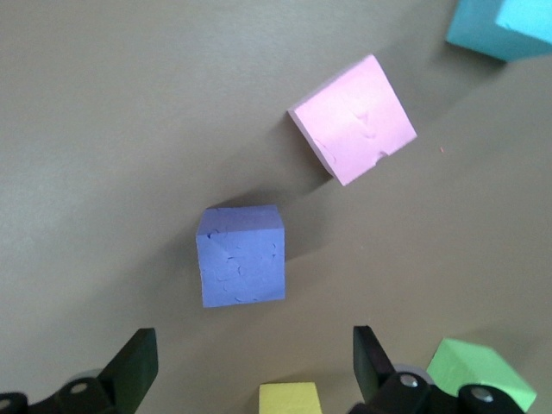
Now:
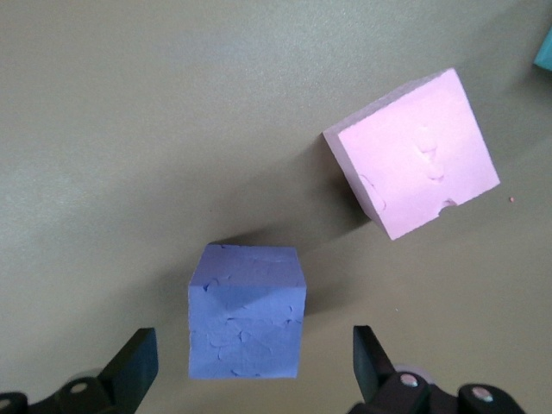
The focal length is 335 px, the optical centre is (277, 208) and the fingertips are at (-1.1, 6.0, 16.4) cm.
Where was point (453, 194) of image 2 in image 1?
[384, 147]
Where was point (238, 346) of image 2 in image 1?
[238, 278]
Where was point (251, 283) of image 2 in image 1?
[243, 229]
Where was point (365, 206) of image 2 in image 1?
[323, 163]
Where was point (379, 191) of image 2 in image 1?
[330, 150]
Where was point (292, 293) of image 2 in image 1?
[274, 234]
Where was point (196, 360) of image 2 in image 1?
[207, 293]
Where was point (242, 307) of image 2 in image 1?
[237, 248]
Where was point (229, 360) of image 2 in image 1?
[232, 290]
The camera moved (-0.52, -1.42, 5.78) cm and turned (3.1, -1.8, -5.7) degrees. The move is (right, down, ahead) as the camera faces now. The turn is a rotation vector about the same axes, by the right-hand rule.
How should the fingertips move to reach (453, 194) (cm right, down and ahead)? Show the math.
In image 1: (384, 147)
Lens distortion: small
With the camera's turn undone = (384, 147) rotated by (-3.1, 1.8, 5.7) degrees = (400, 176)
Parallax in x = 400 - 453 = -53 px
Pixels from centre = 400 - 277 = 123 px
Depth = (focal length × move right - pixels from centre × move ahead) / parallax = (335 × (-0.52) - 123 × 5.78) / (-53) = (-174.2 - 710.94) / (-53) = -885.14 / (-53) = 16.7 cm
Right of the camera = (x - centre x) × depth / focal length = (453 - 277) × 16.7 / 335 = 8.8 cm
Down from the camera = (y - centre y) × depth / focal length = (194 - 208) × 16.7 / 335 = -0.7 cm
Offset = (right, down, depth) - fingertips = (8.8, -0.7, 16.7) - (-1.1, 6.0, 16.4) = (9.9, -6.7, 0.3) cm
Would closing now pinch that exact spot? no
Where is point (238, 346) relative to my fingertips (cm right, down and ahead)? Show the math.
In image 1: (238, 278)
Lens distortion: small
With the camera's turn undone = (238, 278) rotated by (-3.1, 1.8, 5.7) degrees = (240, 293)
Parallax in y = 293 - 346 = -53 px
Pixels from centre = 293 - 208 = 85 px
Depth = (focal length × move down - pixels from centre × move ahead) / parallax = (335 × (-1.42) - 85 × 5.78) / (-53) = (-475.7 - 491.3) / (-53) = -967 / (-53) = 18.2 cm
Right of the camera = (x - centre x) × depth / focal length = (238 - 277) × 18.2 / 335 = -2.1 cm
Down from the camera = (y - centre y) × depth / focal length = (346 - 208) × 18.2 / 335 = 7.5 cm
Offset = (right, down, depth) - fingertips = (-2.1, 7.5, 18.2) - (-1.1, 6.0, 16.4) = (-1.0, 1.5, 1.8) cm
Would closing now pinch that exact spot? no
